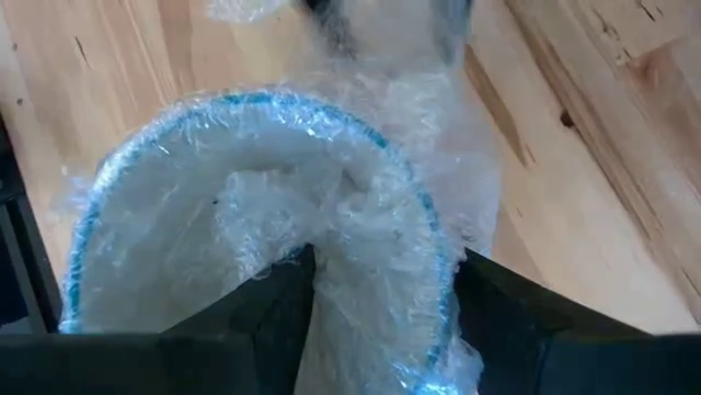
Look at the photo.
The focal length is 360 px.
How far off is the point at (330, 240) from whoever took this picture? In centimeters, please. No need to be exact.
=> Approx. 10 centimeters.
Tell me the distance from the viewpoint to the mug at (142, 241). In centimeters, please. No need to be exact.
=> Approx. 10 centimeters.
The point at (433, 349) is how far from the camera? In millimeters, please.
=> Approx. 87 millimeters.
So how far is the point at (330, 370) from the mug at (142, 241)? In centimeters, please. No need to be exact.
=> Approx. 7 centimeters.
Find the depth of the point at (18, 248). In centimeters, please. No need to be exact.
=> Approx. 18 centimeters.
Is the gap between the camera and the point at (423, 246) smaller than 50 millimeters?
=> No.
